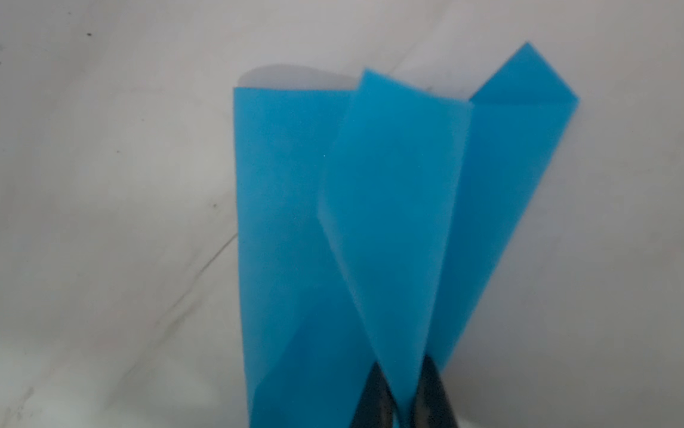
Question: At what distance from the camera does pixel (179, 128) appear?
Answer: About 117 millimetres

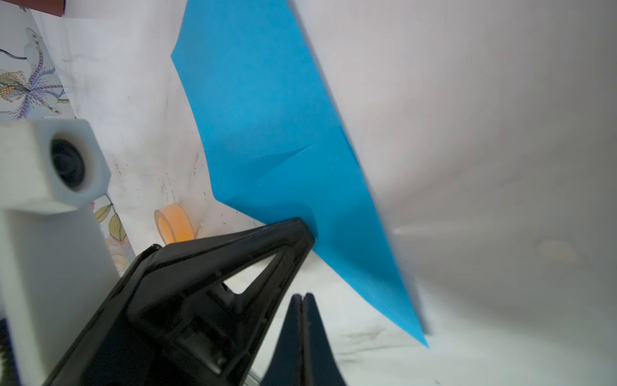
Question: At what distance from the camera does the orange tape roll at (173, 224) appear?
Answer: About 221 millimetres

